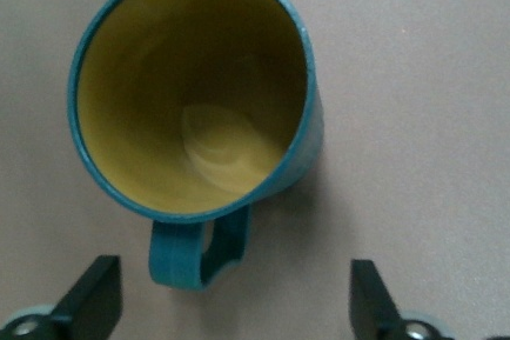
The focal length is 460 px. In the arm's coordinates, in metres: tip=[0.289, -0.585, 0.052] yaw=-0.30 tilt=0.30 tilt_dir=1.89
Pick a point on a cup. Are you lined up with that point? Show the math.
Cup: at (196, 117)
Spot straight below the gripper: (265, 262)
Offset right in the picture ≈ -0.033 m
Offset up in the picture ≈ 0.073 m
Picture right, in the arm's axes = (cos(yaw), sin(yaw)) = (cos(-0.30), sin(-0.30)) = (0.955, -0.296)
Picture up, in the arm's axes = (-sin(yaw), cos(yaw)) = (0.296, 0.955)
Move = offset right × picture right + offset up × picture up = -0.033 × (0.955, -0.296) + 0.073 × (0.296, 0.955) = (-0.010, 0.079) m
New position = tip + move = (0.289, -0.585) + (-0.010, 0.079) = (0.279, -0.506) m
Length of the move = √((-0.010)² + 0.079²) = 0.080 m
Lined up (within 0.02 m)? 0.080 ≥ 0.02, so no
